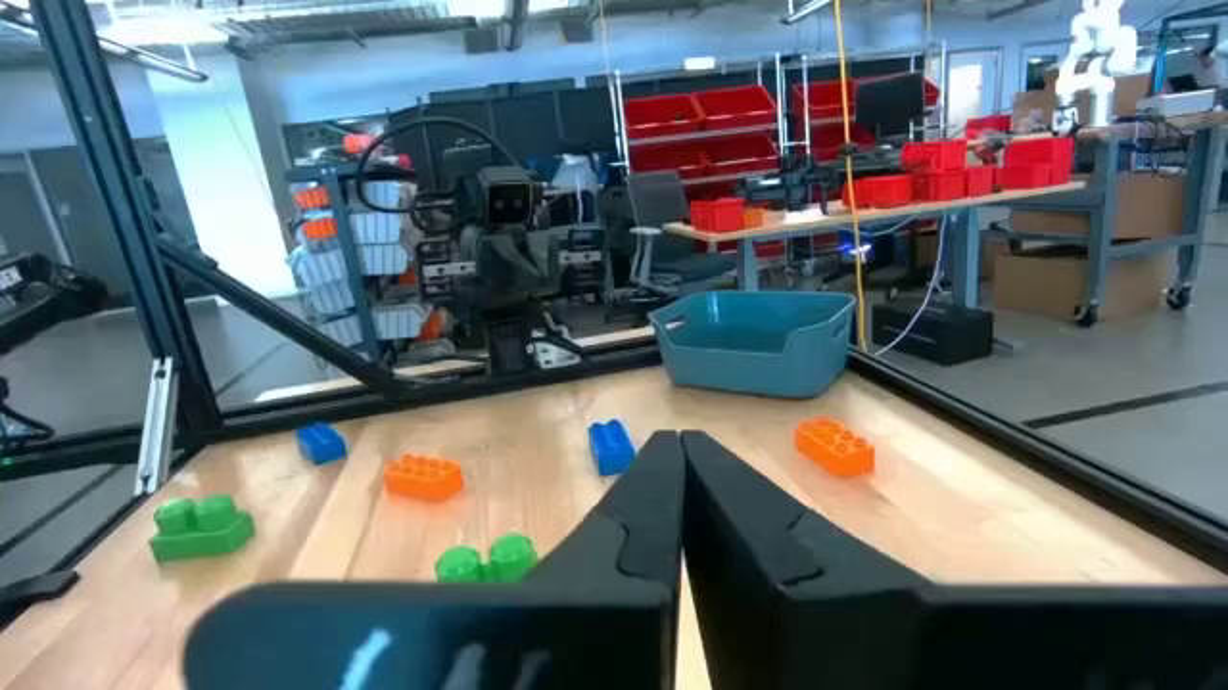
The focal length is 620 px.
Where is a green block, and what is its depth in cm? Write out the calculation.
Pixel: (206, 528)
Edges: (198, 504), (205, 557)
Span in pixels = sqrt((205 - 198)^2 + (557 - 504)^2) = 53 px
Physical span: about 4.1 cm
Depth = focal length * physical span / span in pixels = 620 * 4.1 / 53 = 48.0 cm
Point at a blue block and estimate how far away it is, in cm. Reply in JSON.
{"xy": [611, 447], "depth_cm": 51.9}
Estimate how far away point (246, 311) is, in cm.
67.0
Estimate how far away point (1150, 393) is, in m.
2.35
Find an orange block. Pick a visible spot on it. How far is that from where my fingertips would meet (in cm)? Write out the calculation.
Where the fingertips would meet: pixel (676, 454), depth: about 10.9 cm
Orange block: pixel (829, 443), depth: about 48.6 cm
Forward = object depth - fingertip depth = 48.6 - 10.9 = 37.7 cm
Right of the fingertips: about 15.7 cm
Down from the fingertips: about 5.6 cm
Distance = sqrt(forward^2 + right^2 + down^2) = sqrt(37.7^2 + 15.7^2 + 5.6^2) = 41.2 cm
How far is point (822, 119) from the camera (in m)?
4.36
